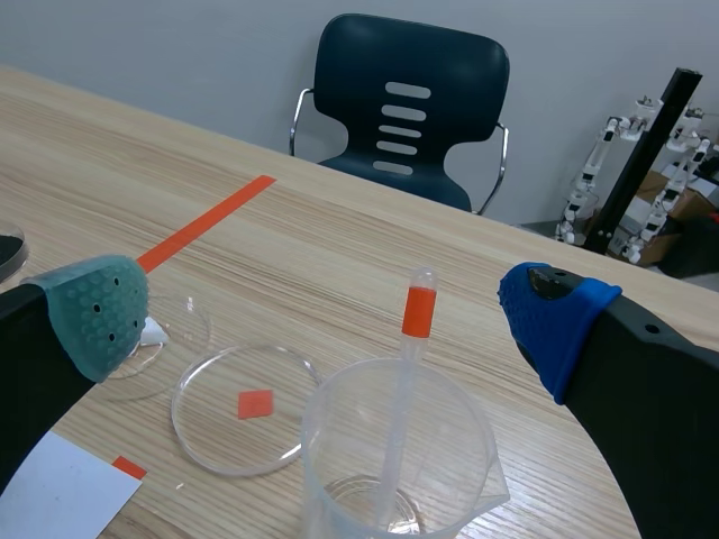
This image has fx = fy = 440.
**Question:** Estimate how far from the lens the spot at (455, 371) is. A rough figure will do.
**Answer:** 321 millimeters

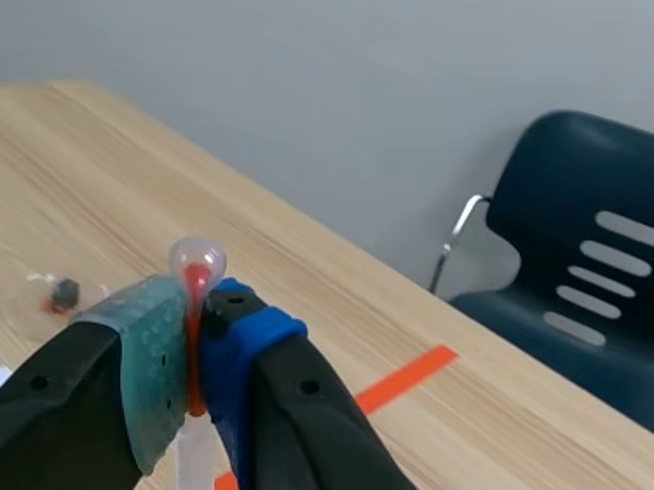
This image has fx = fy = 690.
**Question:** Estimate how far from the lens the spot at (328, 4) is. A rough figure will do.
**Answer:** 1226 millimeters

